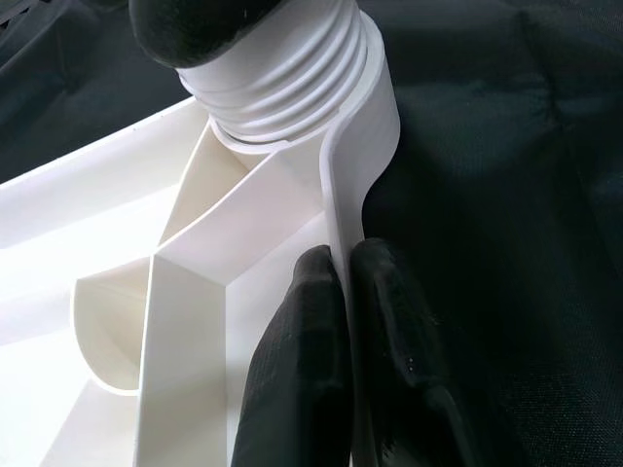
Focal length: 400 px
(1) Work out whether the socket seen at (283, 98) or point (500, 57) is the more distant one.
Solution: Point (500, 57)
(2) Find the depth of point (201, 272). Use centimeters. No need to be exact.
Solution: Around 15cm
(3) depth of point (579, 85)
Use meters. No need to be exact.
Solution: Around 0.12m
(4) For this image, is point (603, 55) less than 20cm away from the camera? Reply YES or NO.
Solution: YES
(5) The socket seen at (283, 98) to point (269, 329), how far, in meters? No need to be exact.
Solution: Around 0.05m
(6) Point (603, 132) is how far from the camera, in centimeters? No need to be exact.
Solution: Around 11cm
